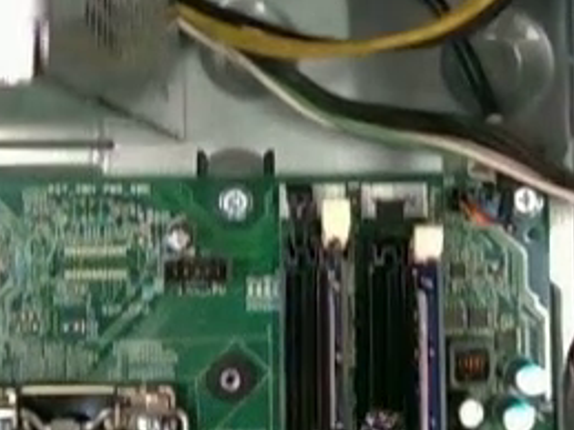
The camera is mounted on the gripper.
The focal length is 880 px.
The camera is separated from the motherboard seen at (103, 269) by 220 millimeters.
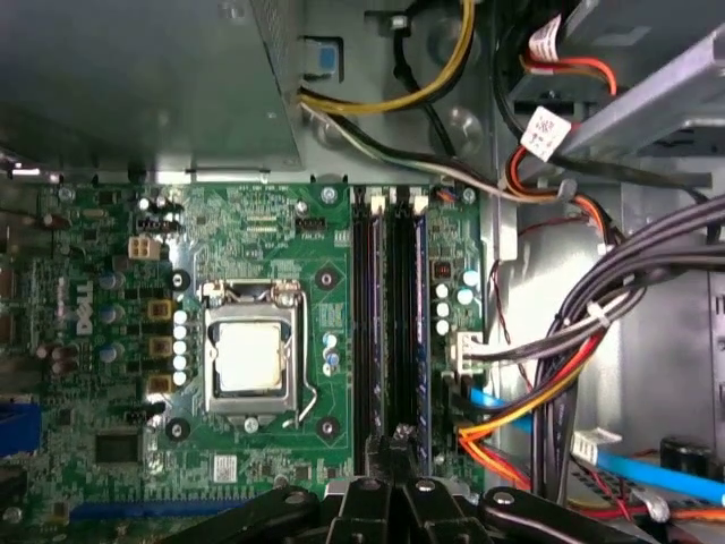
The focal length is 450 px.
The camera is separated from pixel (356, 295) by 228 millimeters.
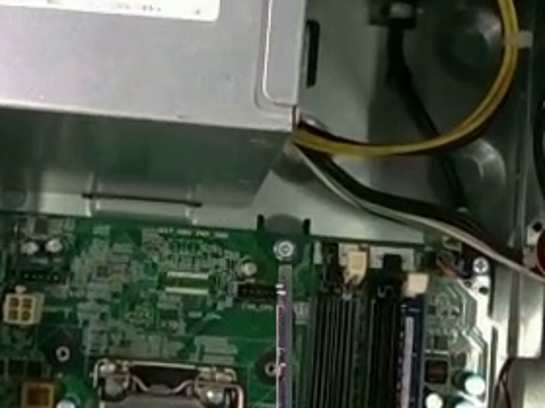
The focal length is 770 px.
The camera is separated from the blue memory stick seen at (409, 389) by 268 millimeters.
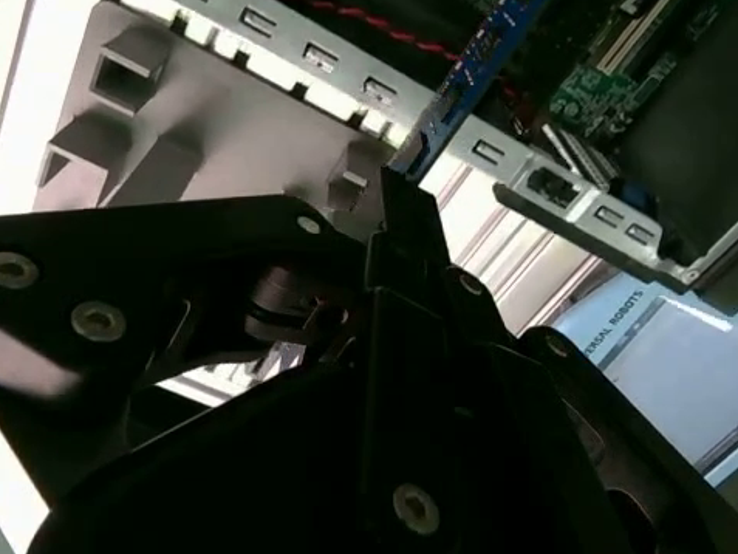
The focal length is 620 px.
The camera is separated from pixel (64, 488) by 68 millimeters.
